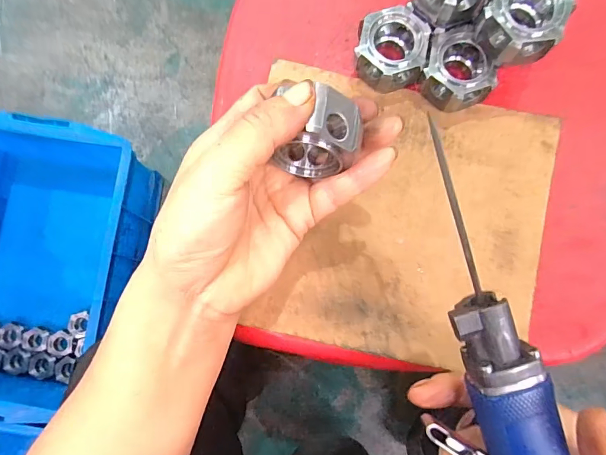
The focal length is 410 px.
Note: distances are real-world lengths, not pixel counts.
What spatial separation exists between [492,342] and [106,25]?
3.170 feet

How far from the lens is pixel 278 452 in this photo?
706 mm

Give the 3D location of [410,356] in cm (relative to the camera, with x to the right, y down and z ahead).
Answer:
(6.7, 8.0, 24.6)

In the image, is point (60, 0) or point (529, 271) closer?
point (529, 271)

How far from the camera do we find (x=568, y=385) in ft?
2.457

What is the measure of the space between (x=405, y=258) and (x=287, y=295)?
7.9cm

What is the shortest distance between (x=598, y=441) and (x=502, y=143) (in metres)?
0.193

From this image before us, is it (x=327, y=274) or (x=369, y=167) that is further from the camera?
(x=327, y=274)

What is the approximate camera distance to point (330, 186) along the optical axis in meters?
0.204

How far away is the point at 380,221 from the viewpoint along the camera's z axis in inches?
10.49

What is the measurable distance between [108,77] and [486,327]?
2.956 ft

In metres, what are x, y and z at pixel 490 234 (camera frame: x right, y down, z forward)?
(0.124, 0.006, 0.268)

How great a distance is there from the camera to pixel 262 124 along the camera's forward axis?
0.539ft

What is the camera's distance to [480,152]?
0.910ft

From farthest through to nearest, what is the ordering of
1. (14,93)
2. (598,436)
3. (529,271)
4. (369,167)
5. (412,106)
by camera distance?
(14,93)
(412,106)
(529,271)
(369,167)
(598,436)

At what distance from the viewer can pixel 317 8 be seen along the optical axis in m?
0.298

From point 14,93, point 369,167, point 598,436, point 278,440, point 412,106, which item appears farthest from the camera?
point 14,93

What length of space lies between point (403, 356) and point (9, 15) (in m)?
1.055

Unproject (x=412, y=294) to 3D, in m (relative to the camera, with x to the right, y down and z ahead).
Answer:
(0.070, 0.043, 0.257)

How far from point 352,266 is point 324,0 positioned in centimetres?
18.7

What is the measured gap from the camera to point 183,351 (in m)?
0.195

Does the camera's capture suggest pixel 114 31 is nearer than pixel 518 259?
No

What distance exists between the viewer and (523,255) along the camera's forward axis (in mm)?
262
